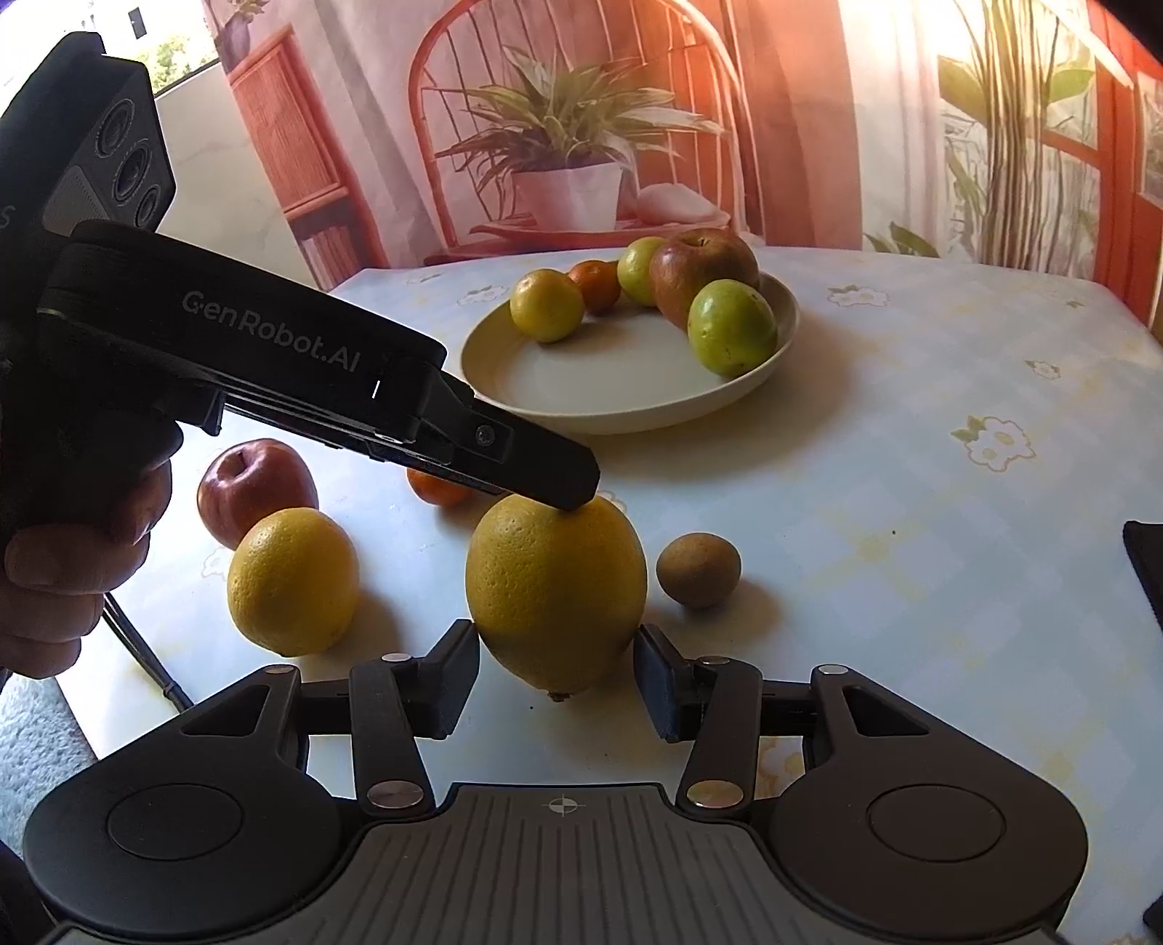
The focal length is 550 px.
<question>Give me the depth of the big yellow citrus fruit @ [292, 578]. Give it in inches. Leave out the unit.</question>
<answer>7.2</answer>
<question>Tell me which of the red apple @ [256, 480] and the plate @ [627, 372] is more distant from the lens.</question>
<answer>plate</answer>
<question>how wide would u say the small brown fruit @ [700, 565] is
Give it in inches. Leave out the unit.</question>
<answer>1.0</answer>
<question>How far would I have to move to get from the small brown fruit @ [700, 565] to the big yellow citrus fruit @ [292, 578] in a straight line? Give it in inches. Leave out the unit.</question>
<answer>5.7</answer>
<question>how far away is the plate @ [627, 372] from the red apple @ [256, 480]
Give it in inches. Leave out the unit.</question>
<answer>7.9</answer>
